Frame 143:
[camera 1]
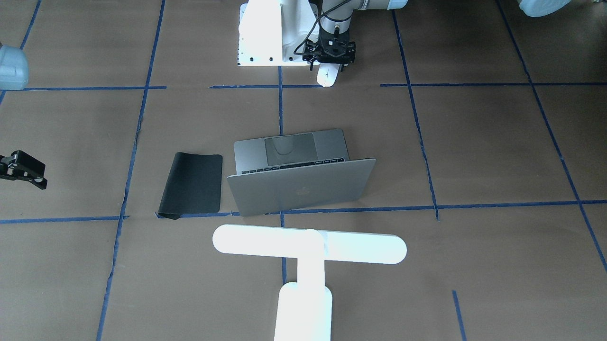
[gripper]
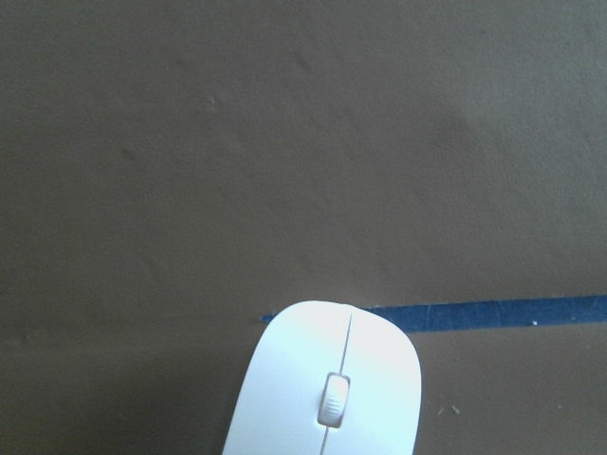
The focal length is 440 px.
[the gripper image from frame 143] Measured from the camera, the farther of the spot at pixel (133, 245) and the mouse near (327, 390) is the spot at pixel (133, 245).
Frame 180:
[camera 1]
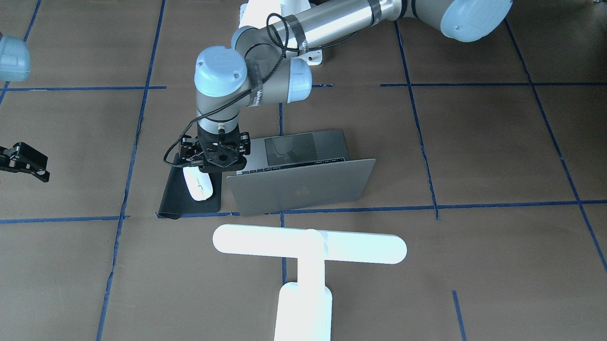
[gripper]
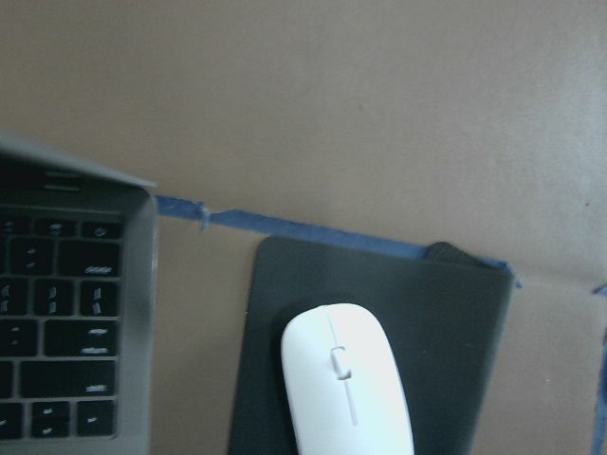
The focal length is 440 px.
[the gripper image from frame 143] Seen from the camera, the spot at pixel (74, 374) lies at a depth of 15.5cm.
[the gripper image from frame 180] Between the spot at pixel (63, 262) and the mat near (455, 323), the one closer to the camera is the spot at pixel (63, 262).
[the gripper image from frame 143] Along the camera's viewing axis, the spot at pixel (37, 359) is 15.5cm out.
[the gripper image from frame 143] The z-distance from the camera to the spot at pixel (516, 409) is 16.0cm.
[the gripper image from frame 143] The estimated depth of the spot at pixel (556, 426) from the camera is 16.0cm.
